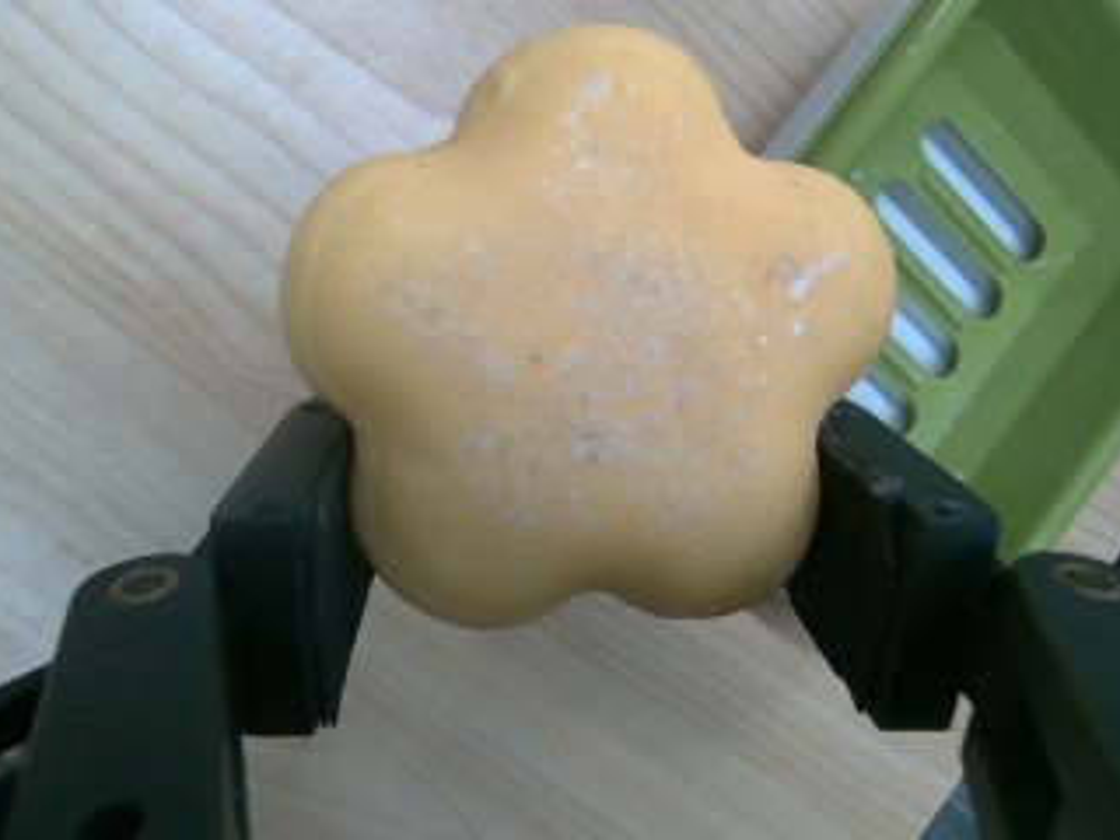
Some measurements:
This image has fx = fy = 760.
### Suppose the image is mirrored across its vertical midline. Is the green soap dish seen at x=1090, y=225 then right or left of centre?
left

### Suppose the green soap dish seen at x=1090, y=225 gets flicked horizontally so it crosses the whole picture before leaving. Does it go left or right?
left

